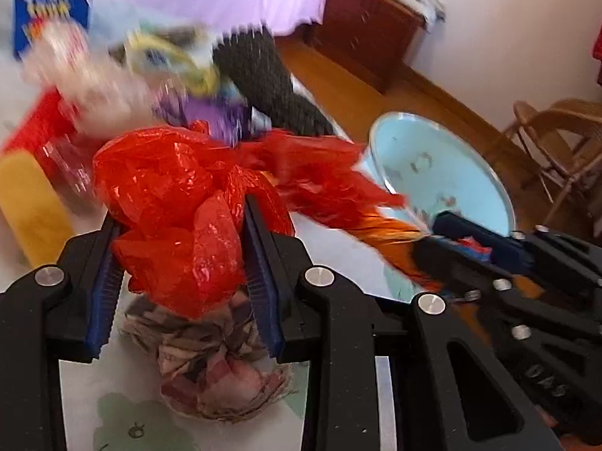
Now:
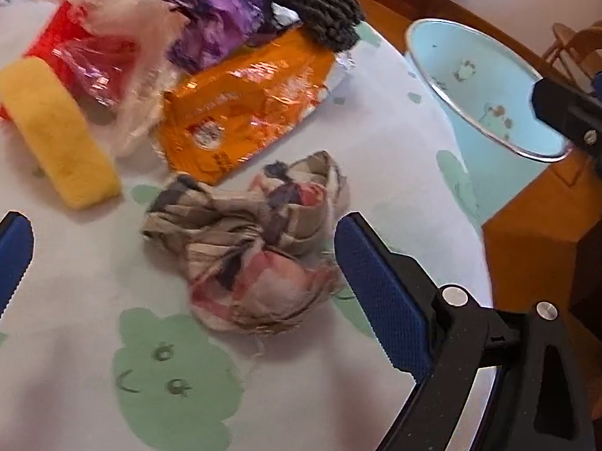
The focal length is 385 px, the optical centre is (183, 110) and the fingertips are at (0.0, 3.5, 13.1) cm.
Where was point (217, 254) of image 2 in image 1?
[186, 357]
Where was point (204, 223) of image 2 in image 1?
[175, 329]
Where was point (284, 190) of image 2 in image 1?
[246, 307]
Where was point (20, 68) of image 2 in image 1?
[11, 164]
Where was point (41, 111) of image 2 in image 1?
[33, 215]
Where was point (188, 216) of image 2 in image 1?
[162, 323]
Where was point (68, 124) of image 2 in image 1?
[56, 229]
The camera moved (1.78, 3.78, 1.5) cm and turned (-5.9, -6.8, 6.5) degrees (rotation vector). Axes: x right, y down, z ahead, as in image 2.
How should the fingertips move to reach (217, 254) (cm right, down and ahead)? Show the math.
In image 1: (186, 357)
Lens distortion: too large to triangulate
Depth by eye ≈ 13.1 cm
Right of the camera ≈ 1.2 cm
Down from the camera ≈ 5.2 cm
Offset = (right, down, depth) - fingertips = (1.2, 5.2, 13.1) - (0.0, 3.5, 13.1) = (1.2, 1.7, 0.0) cm
Would the fingertips close on that exact spot? maybe
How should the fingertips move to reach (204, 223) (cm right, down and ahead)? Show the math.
In image 1: (175, 329)
Lens distortion: too large to triangulate
Depth by eye ≈ 14.4 cm
Right of the camera ≈ 0.8 cm
Down from the camera ≈ 4.4 cm
Offset = (right, down, depth) - fingertips = (0.8, 4.4, 14.4) - (0.0, 3.5, 13.1) = (0.8, 0.9, 1.3) cm
Would the fingertips close on that exact spot? maybe
